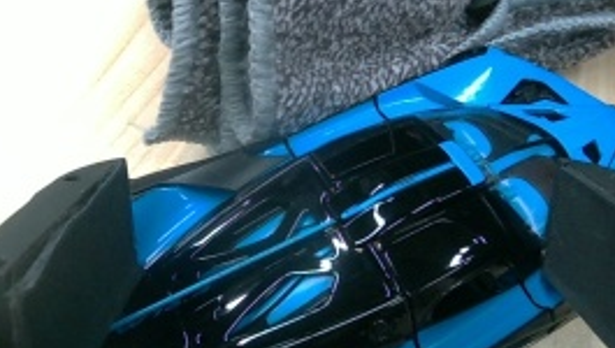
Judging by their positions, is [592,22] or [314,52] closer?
[314,52]

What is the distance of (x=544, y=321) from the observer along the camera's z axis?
0.09m

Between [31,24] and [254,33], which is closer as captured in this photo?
[254,33]

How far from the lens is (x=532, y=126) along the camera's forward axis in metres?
0.11

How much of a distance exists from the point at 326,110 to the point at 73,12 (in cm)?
11.2

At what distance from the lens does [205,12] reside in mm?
110

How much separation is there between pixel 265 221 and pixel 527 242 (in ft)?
0.16

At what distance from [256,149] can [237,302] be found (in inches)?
1.48

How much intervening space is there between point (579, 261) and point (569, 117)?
47 millimetres

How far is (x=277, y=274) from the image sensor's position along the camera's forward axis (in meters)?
0.08

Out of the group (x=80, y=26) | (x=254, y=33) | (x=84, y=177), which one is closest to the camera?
(x=84, y=177)

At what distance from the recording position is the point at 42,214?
0.07 meters

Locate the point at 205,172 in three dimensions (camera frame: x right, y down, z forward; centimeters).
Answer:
(-2.0, 0.0, 9.7)

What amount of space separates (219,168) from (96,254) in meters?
0.03

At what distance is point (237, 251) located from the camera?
0.09m

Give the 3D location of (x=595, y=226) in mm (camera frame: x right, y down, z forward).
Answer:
(44, 8, 78)

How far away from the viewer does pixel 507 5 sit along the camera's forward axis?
0.459 ft

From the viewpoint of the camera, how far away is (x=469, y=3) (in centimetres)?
14.3

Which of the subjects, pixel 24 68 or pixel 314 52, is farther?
pixel 24 68

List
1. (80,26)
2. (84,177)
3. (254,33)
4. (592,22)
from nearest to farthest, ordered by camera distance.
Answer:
1. (84,177)
2. (254,33)
3. (592,22)
4. (80,26)

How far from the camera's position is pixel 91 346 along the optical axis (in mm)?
72

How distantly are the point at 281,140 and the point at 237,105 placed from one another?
0.01m

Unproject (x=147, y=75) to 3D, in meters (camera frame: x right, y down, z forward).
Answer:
(-0.052, -0.032, 0.161)
